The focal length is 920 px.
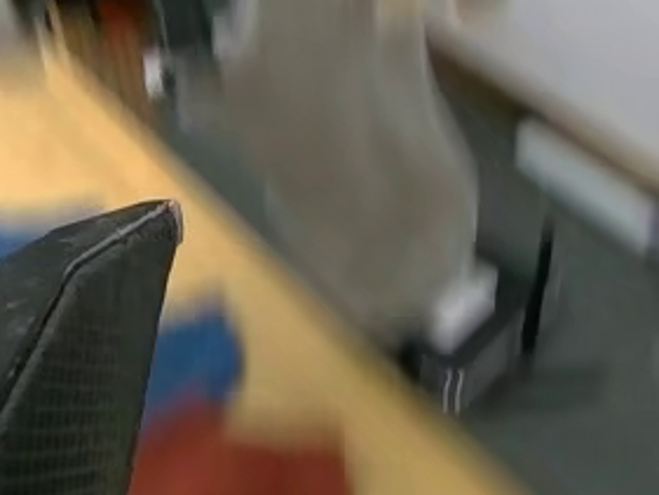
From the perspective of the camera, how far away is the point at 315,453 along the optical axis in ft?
1.130

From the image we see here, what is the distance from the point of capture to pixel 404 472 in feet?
1.108

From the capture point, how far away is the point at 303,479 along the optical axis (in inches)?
13.27

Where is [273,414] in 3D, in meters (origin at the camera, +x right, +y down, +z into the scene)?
(-0.020, 0.061, 0.358)

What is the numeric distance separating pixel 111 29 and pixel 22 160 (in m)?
0.275

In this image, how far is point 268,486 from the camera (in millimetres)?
335

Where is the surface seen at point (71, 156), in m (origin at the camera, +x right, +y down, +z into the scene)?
(-0.131, -0.048, 0.482)

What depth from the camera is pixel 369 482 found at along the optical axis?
33.6cm

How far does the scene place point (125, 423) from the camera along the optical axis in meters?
0.092

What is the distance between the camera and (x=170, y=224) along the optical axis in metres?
0.104

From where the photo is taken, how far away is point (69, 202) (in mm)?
454

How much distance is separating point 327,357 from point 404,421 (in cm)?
4.3

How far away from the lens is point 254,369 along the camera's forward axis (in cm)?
37.6

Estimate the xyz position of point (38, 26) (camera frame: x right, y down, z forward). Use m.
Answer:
(-0.069, -0.053, 0.221)
